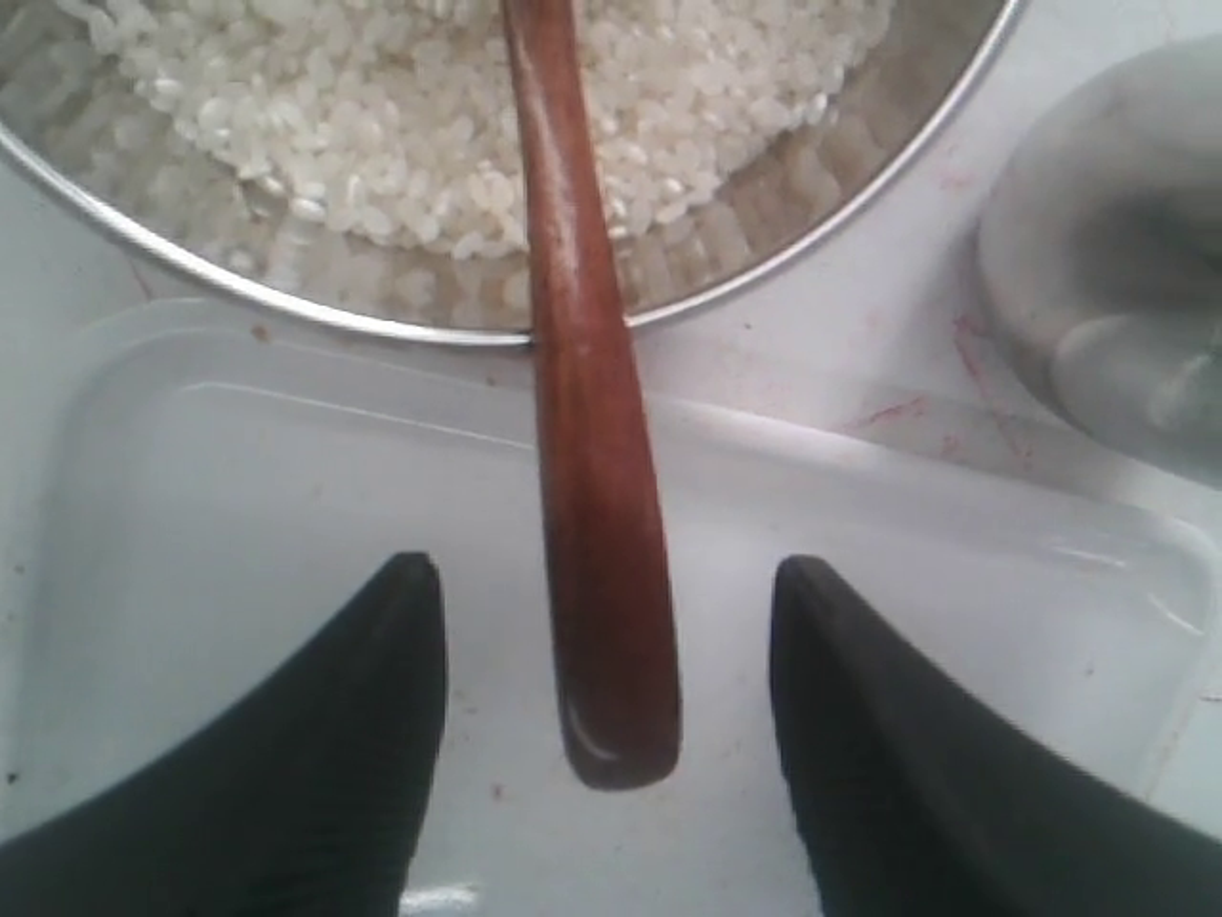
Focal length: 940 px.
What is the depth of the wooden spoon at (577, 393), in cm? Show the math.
Actual span ≈ 1.2 cm
Edges: (538, 397), (638, 388)
Apparent span = √((638 - 538)² + (397 - 388)²) = 100 px
Depth = focal length · actual span / apparent span = 940 · 1.2 / 100 = 11.3 cm
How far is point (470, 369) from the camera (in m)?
0.18
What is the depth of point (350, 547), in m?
0.19
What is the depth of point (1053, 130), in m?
0.18
